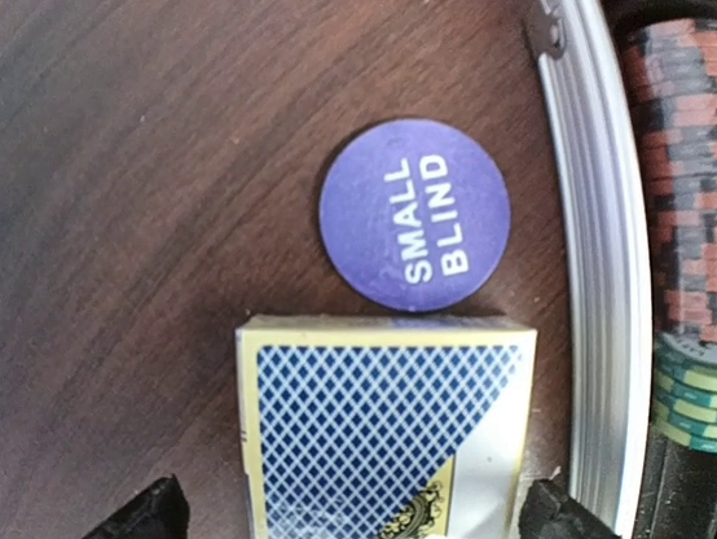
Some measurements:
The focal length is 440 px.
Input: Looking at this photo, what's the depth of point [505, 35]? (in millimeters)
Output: ~105 millimeters
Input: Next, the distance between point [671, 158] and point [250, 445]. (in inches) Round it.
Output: ~4 inches
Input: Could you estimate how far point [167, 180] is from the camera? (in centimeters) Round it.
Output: ~11 centimeters
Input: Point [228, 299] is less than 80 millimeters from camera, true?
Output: nope
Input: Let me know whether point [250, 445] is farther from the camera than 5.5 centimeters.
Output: yep
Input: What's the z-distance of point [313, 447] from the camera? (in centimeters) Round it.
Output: ~9 centimeters
